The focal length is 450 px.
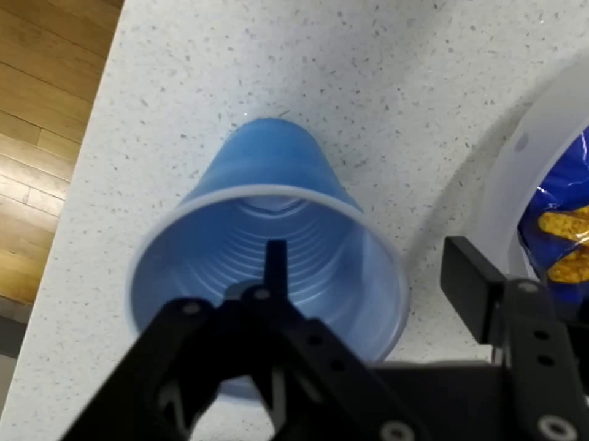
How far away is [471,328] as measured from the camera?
0.479 feet

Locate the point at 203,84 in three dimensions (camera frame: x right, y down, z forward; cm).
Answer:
(-4.7, -7.0, 23.0)

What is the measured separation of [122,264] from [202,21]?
0.506 feet

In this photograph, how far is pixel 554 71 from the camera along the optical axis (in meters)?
0.231

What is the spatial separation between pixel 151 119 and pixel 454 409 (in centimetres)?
20.7

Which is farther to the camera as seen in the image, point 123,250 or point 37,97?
point 37,97

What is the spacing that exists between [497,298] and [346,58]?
5.67 inches

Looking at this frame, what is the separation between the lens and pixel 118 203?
10.27 inches

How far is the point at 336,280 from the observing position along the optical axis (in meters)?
0.187

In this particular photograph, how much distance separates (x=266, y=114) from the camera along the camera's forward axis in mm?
238

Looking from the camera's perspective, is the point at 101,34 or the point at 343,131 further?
the point at 101,34

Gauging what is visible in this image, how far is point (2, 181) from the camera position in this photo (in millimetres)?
1225

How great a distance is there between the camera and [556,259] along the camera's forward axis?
0.207 metres

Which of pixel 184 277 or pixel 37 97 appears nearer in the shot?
pixel 184 277

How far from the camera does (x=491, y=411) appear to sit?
85mm

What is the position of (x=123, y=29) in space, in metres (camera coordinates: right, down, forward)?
(-0.083, -0.093, 0.216)

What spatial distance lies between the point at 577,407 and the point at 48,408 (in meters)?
0.373
